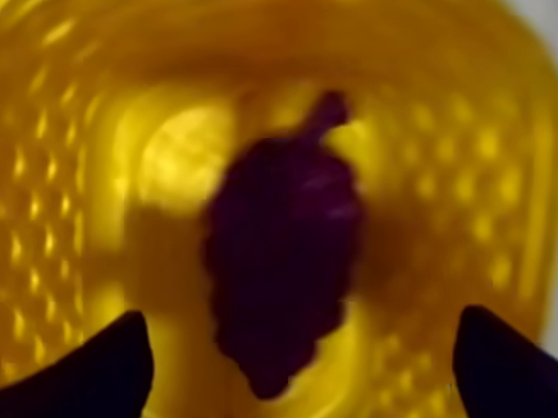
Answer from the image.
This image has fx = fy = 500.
estimated depth of the point at x=183, y=119	0.196 metres
spatial distance the point at x=320, y=407 to the point at x=335, y=124	0.130 metres
the point at x=320, y=407 depth estimate	0.221 metres
farther-by the point at x=549, y=336 vs the point at x=357, y=145	0.045 metres
distance from camera to the point at x=335, y=124	0.191 metres
range to the point at x=151, y=257	0.200 metres
the point at x=526, y=27 depth from viewpoint	0.224 metres
